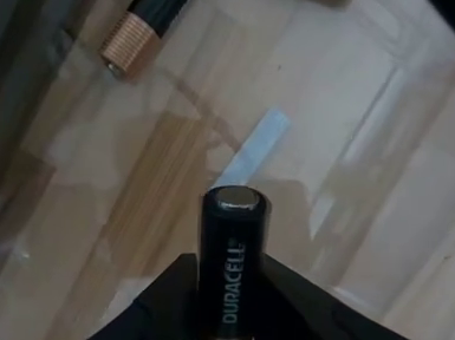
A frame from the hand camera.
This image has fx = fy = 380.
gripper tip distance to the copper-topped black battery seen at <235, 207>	0.039 m.
